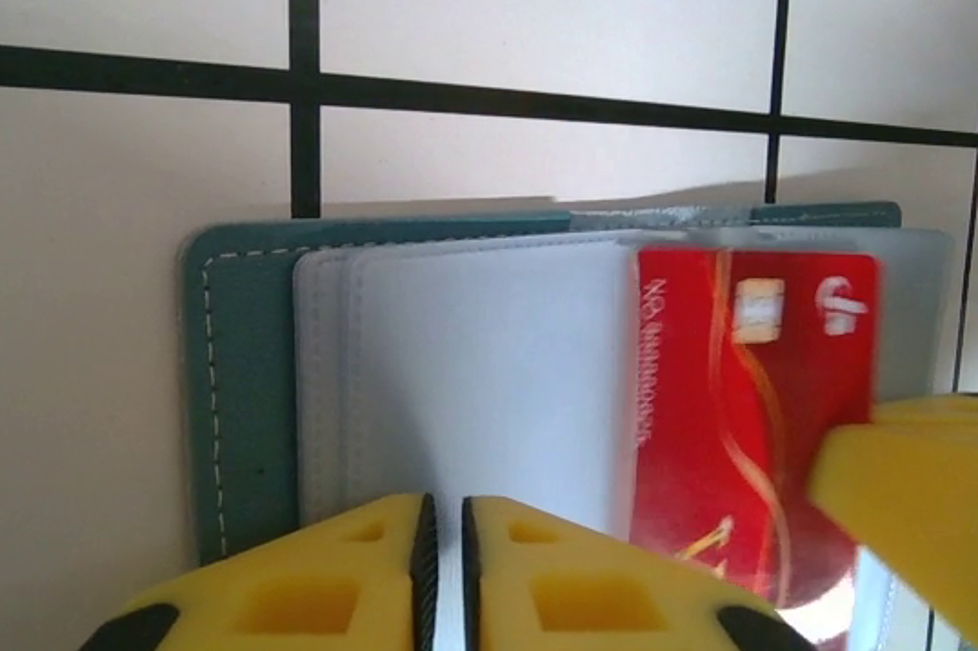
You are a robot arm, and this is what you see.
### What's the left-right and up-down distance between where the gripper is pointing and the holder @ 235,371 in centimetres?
2.4 cm left, then 2.5 cm up

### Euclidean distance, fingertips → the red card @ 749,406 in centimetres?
6.2 cm

